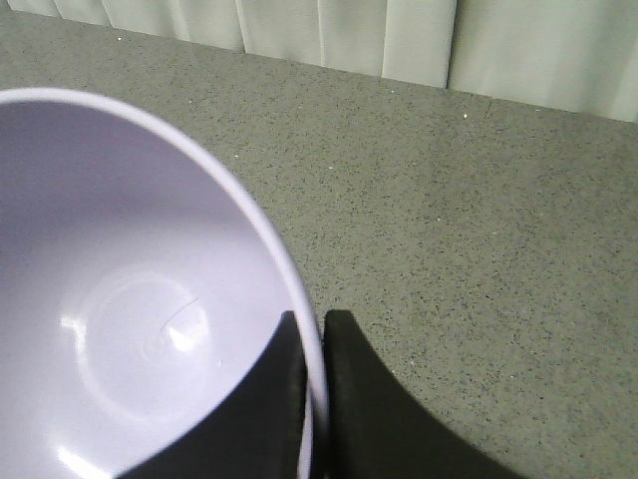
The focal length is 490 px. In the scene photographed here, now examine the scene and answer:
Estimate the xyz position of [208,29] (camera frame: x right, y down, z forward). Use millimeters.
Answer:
(-171, -309, 786)

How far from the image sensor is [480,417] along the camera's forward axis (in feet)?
1.303

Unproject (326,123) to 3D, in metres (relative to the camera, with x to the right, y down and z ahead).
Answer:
(0.013, -0.133, 0.655)

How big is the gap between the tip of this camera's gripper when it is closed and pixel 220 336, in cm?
4.6

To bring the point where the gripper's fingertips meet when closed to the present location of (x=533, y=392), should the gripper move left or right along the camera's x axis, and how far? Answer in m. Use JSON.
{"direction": "right", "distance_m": 0.179}

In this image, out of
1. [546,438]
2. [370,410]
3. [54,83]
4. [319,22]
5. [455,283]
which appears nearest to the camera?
[370,410]

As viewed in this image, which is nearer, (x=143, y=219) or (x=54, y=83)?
(x=143, y=219)

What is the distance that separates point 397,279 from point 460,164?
0.184 m

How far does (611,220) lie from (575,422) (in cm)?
23.0

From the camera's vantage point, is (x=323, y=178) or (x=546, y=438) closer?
(x=546, y=438)

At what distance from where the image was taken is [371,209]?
1.806 feet

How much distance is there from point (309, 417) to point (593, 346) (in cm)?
41.4

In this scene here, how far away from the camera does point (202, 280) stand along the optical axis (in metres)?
0.156

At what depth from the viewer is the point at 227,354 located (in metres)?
0.153

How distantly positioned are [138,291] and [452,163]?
1.608 feet

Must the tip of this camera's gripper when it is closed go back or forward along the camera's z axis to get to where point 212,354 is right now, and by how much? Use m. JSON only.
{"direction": "forward", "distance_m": 0.035}

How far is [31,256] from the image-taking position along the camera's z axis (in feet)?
0.499

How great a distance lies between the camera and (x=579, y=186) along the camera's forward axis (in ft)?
1.804

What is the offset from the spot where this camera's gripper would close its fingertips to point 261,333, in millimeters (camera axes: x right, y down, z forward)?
(-16, 3, 25)

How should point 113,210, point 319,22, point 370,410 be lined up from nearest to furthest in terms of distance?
point 370,410 → point 113,210 → point 319,22

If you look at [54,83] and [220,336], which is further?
[54,83]

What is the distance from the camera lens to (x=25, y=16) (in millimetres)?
942

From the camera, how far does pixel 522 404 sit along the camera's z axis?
0.401m

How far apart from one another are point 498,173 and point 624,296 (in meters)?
0.186

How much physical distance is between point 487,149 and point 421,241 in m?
0.169

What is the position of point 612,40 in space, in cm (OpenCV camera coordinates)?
(34.3, -21.2, 57.0)

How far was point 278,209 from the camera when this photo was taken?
0.562 m
